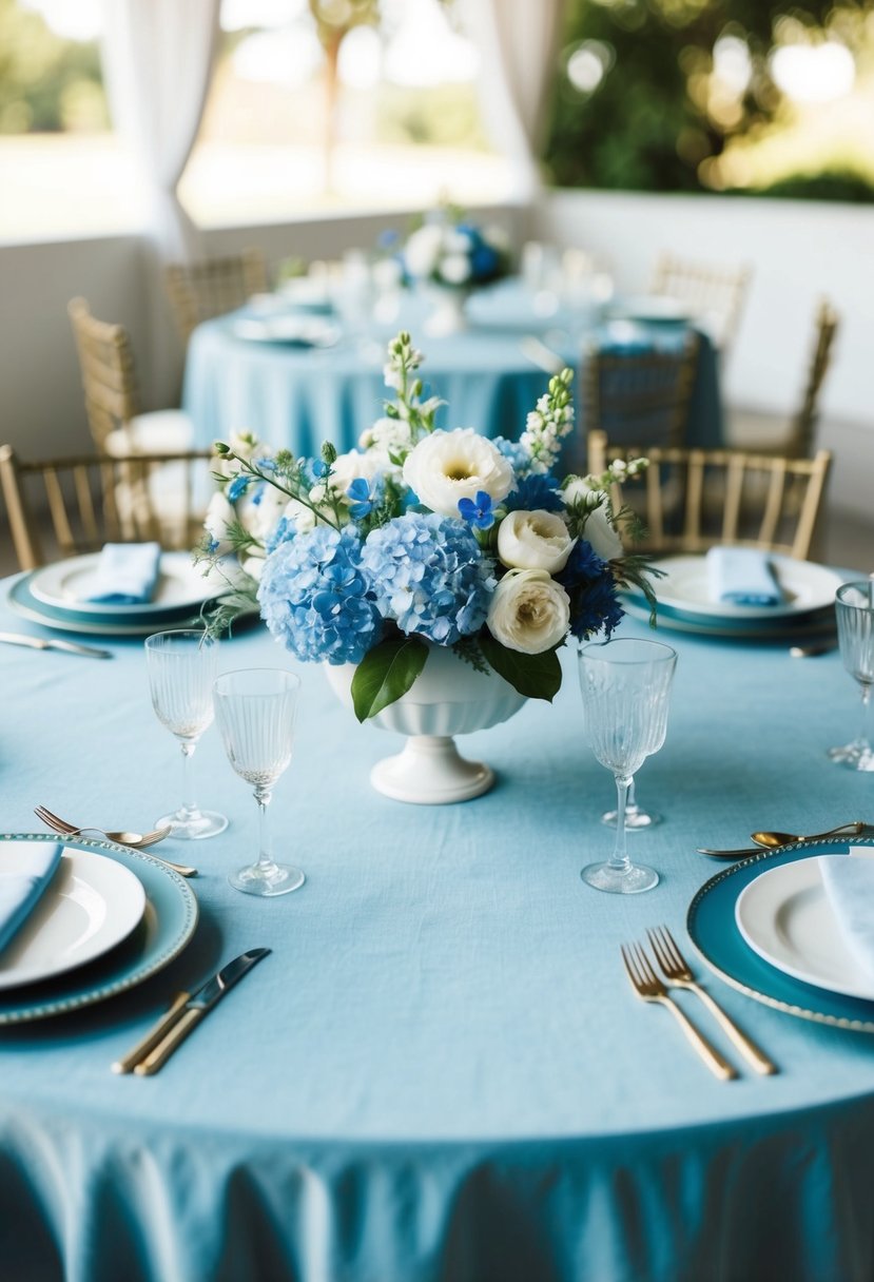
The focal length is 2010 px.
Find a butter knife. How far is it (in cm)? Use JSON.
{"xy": [185, 1016], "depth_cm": 148.0}
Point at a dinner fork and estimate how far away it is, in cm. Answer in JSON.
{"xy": [101, 832], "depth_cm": 173.7}
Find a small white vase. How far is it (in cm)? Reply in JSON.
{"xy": [434, 730], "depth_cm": 178.1}
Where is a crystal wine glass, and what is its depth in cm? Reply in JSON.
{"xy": [625, 734], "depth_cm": 162.9}
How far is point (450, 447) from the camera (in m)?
1.679
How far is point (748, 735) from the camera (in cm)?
195.8
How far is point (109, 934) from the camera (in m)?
1.543
